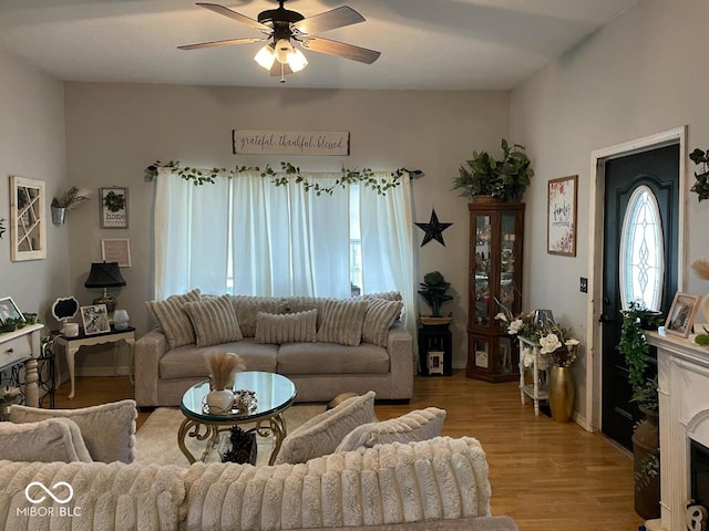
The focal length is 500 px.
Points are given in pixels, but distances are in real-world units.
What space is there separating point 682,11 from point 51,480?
359 cm

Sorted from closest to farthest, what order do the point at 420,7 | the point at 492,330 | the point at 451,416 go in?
the point at 420,7 < the point at 451,416 < the point at 492,330

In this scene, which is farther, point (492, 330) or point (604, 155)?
point (492, 330)

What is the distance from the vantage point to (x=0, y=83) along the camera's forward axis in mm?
4004

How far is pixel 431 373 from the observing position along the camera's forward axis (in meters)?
5.16

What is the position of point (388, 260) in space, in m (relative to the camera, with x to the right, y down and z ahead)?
(0.35, -0.05, 5.25)

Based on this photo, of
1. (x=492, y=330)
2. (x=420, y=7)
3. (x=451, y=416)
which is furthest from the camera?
(x=492, y=330)

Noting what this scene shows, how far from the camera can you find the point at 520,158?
197 inches

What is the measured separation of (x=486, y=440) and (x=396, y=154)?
3010 millimetres

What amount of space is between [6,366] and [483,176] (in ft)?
13.9

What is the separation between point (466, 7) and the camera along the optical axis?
10.7 feet

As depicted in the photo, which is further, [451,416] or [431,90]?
[431,90]

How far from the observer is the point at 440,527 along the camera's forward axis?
4.15 feet

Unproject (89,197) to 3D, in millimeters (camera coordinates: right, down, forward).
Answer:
(-2662, -684, 5035)

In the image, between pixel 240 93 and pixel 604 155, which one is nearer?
pixel 604 155

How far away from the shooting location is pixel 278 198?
5168mm

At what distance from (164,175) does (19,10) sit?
1907 millimetres

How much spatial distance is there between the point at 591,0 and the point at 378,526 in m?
3.36

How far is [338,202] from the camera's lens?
521cm

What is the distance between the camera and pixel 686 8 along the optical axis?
2.77m

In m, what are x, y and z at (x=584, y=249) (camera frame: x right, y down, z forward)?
(1.76, -0.12, 3.85)

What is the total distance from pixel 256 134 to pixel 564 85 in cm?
293

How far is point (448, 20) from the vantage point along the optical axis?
3473 millimetres
